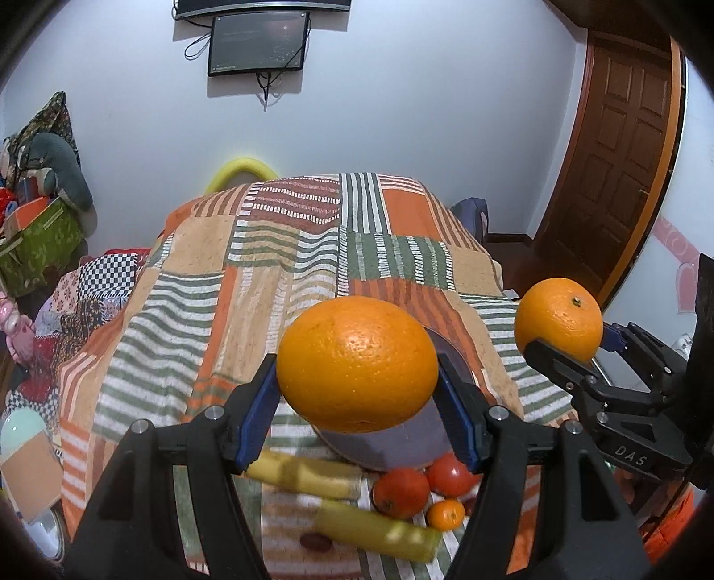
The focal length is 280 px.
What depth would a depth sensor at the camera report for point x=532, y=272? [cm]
174

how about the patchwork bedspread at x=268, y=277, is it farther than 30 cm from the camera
Yes.

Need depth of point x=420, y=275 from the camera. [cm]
46

